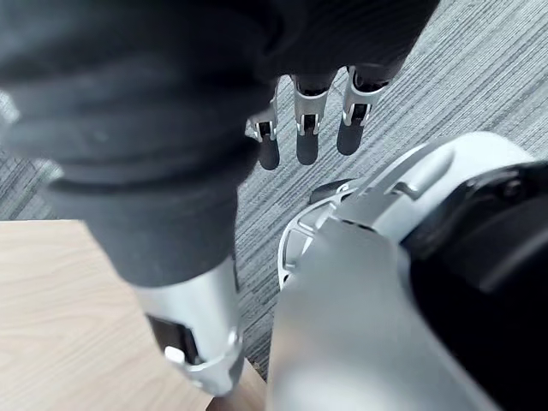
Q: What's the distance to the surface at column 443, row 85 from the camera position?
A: 53 centimetres.
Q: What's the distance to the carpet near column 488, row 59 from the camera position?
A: 51 centimetres.
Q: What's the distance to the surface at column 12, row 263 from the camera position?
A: 35 centimetres.
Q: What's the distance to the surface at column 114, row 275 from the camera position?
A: 48 centimetres.
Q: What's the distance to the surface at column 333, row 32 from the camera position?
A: 6 centimetres.
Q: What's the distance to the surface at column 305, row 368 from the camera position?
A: 10 centimetres.
